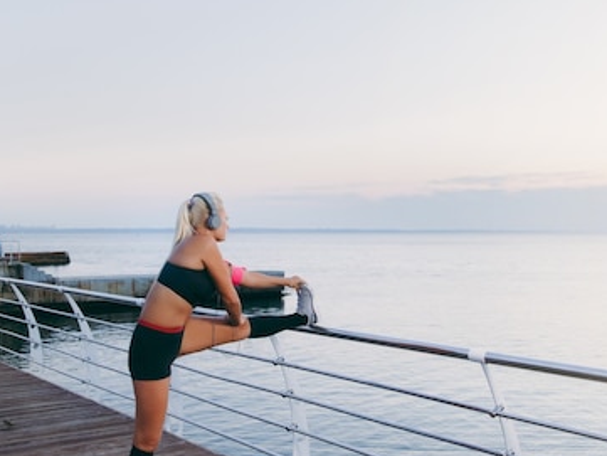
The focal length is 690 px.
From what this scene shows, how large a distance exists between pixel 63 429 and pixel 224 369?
16.9m

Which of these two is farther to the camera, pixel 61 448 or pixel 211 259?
pixel 61 448

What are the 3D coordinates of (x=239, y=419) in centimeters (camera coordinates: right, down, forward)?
(-157, 472, 1691)

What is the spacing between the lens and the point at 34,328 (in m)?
7.67

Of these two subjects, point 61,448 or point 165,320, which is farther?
point 61,448

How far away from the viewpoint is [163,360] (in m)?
3.22

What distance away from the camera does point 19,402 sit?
267 inches

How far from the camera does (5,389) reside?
7.42 meters

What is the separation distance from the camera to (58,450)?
5229 mm

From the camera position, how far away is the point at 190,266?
3.13m

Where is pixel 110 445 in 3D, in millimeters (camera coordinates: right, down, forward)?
(-1500, 1686, 5344)

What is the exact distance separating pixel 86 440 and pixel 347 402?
13.5 metres

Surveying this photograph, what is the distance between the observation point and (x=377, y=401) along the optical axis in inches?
742

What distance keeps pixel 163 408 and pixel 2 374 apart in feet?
19.0

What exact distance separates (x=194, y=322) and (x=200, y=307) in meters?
0.40

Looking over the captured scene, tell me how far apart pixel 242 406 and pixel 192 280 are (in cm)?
1554

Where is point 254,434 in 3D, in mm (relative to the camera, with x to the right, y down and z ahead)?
(-1112, 4723, 15681)

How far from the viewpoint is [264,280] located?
3.38 meters

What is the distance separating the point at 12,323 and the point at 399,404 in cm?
2242

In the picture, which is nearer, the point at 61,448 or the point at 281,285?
the point at 281,285

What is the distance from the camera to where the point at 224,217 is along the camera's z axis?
3222 mm
